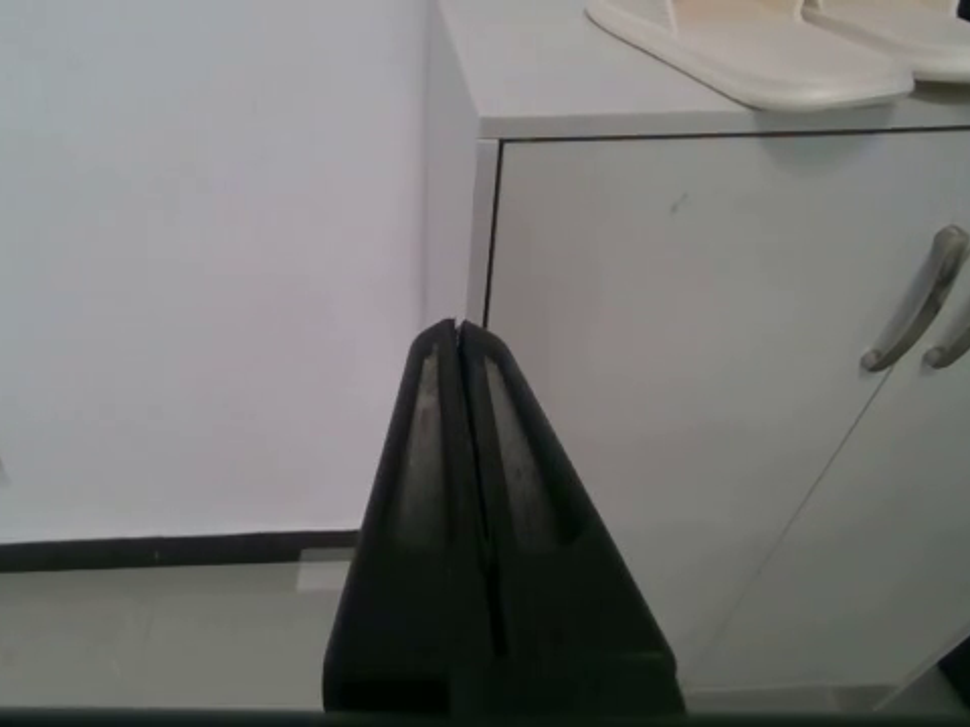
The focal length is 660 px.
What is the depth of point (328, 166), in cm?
50.9
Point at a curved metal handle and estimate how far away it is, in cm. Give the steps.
Pixel: (952, 243)
Edges: (877, 373), (963, 231)
Size in pixels = √((963 - 877)² + (373 - 231)²) = 166 px
Real size ≈ 7.6 cm
Depth = focal length × real size / size in pixels = 660 × 7.6 / 166 = 30.2 cm
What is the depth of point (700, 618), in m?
0.518
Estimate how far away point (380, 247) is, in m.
0.554
